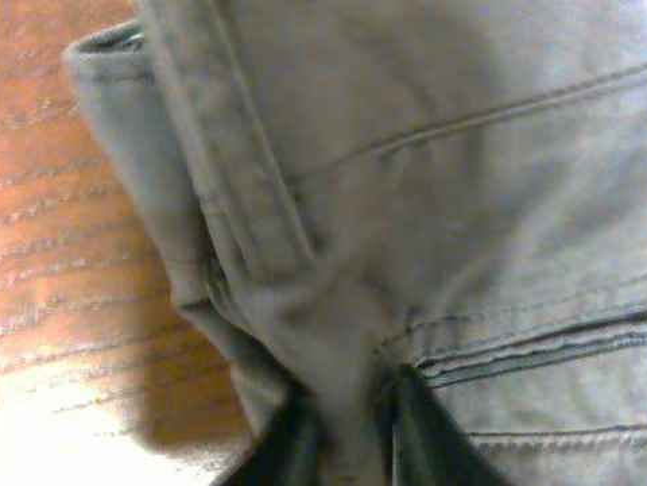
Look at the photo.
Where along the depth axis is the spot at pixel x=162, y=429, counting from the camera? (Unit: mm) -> around 105 millimetres
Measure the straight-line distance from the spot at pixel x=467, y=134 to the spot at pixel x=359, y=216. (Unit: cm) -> around 3.5 centimetres
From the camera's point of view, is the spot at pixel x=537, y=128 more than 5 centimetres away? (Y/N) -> Y
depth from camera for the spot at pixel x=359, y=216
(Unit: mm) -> around 109 millimetres
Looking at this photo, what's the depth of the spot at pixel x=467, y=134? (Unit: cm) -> around 10.9 centimetres
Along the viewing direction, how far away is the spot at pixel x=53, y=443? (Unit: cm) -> around 10.0 centimetres
